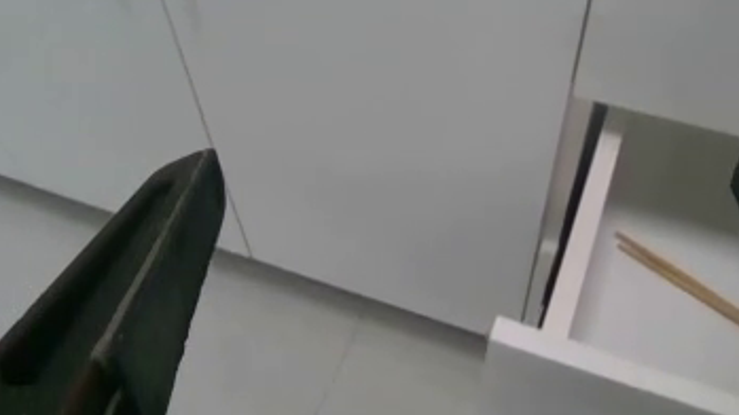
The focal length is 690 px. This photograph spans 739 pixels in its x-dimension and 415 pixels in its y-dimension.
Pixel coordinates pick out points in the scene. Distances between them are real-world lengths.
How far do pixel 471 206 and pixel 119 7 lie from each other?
39.6 centimetres

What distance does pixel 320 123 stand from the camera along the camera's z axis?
71.2cm

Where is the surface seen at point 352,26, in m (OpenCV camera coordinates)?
(-0.016, -0.154, 0.600)

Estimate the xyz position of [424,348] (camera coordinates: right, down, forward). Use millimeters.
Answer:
(76, 199, 1006)

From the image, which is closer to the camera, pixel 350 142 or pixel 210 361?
pixel 350 142

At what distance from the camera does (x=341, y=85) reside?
2.166ft

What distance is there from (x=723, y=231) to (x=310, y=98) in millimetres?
429

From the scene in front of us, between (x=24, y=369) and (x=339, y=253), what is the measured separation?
795 millimetres

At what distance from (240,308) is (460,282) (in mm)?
387

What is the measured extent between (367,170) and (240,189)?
0.640 ft

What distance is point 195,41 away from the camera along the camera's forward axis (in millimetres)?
697

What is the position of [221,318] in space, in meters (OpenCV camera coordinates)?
(-0.218, 0.161, 1.057)

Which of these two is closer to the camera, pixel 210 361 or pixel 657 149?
pixel 657 149

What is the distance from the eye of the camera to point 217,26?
2.192 feet

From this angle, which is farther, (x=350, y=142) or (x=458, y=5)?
(x=350, y=142)

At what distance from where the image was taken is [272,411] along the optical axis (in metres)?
0.969

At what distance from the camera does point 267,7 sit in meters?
0.625

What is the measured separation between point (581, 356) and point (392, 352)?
602 millimetres

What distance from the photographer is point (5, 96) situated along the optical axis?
920 mm

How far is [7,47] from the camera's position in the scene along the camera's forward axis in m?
0.840

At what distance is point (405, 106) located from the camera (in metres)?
0.645

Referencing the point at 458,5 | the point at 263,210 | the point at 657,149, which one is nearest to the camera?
the point at 458,5

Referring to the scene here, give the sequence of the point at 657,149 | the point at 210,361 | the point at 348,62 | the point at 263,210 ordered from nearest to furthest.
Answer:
the point at 348,62 < the point at 657,149 < the point at 263,210 < the point at 210,361
